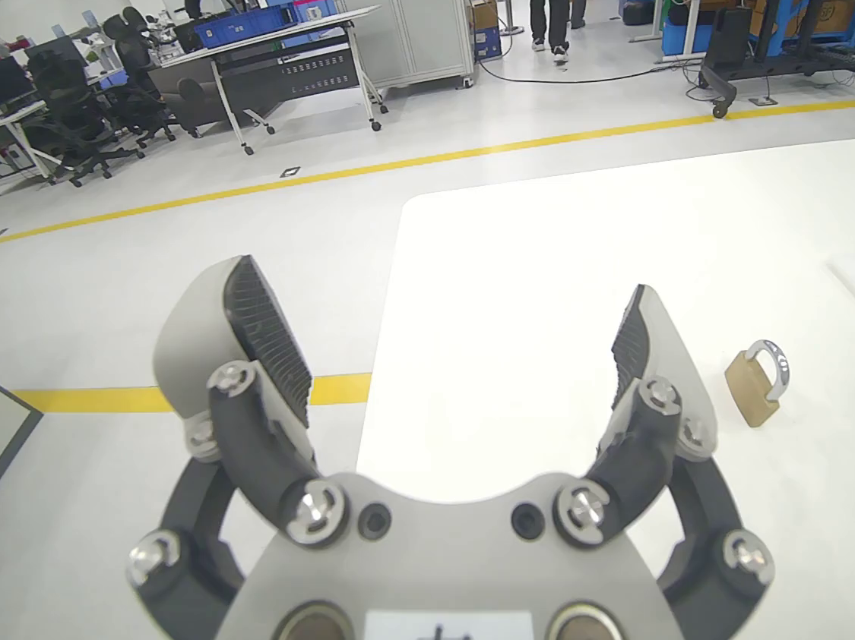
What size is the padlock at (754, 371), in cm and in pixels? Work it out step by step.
Real span ≈ 4.2 cm
Edge pixels: (741, 352), (778, 408)
Span in pixels = √((778 - 741)² + (408 - 352)²) = 67 px
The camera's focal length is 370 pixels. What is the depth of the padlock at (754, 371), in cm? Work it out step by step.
Distance from the camera = focal length × real span / span in pixels = 370 × 4.2 / 67 = 23.2 cm
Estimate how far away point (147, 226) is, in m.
2.283
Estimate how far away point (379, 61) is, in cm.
300.1
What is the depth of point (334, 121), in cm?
303.6
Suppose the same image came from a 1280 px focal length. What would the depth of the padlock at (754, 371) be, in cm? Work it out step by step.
Distance from the camera = focal length × real span / span in pixels = 1280 × 4.2 / 67 = 80.2 cm
